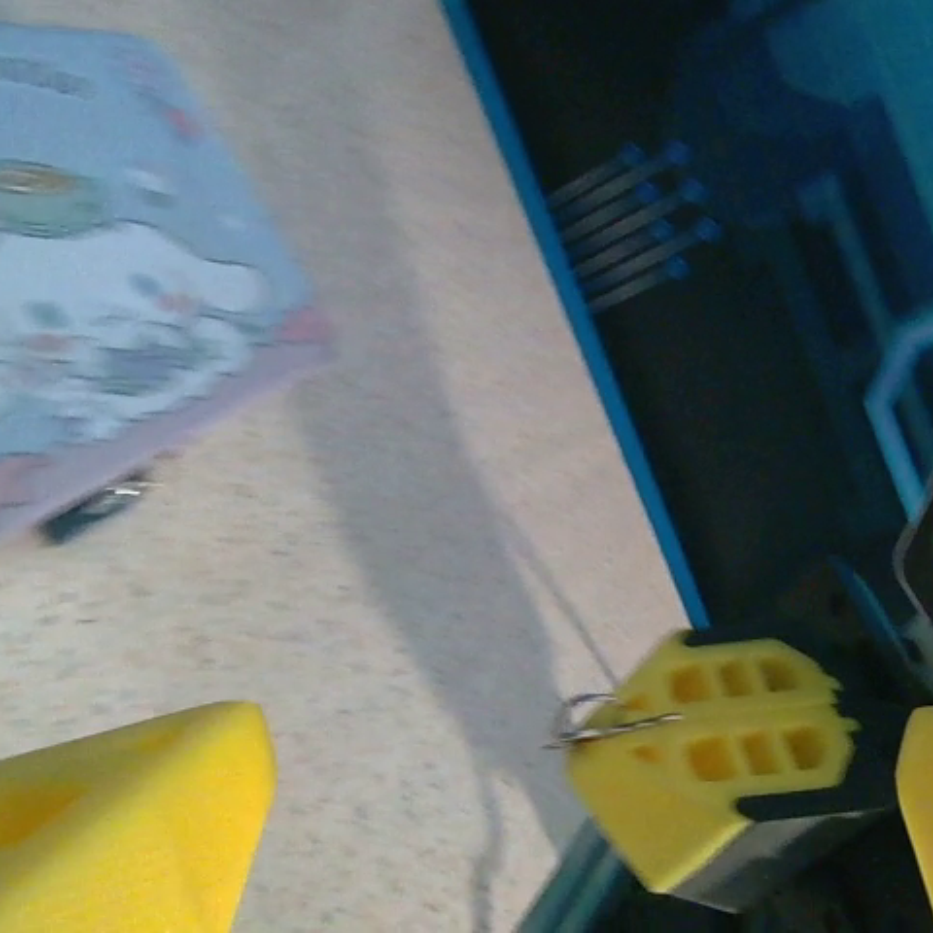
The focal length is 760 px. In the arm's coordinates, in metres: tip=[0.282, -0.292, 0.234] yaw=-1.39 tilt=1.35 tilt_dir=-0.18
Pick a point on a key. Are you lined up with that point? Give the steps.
Key: at (605, 722)
Where the gripper would land, going straight down: left of the image
Gap right in the image ~ 0.065 m
Gap up in the image ~ 0.030 m
Image right, in the arm's axes = (cos(yaw), sin(yaw)) = (cos(-1.39), sin(-1.39)) = (0.180, -0.984)
Image up, in the arm's axes = (-sin(yaw), cos(yaw)) = (0.984, 0.180)
Move = gap right * image right + gap up * image up = 0.065 * (0.180, -0.984) + 0.030 * (0.984, 0.180) = (0.041, -0.059) m
Goal = tip + move = (0.282, -0.292) + (0.041, -0.059) = (0.323, -0.351) m
Distance to move = sqrt(0.041**2 + (-0.059)**2) = 0.072 m
Lined up (within 0.02 m)? 0.072 >= 0.02, so no
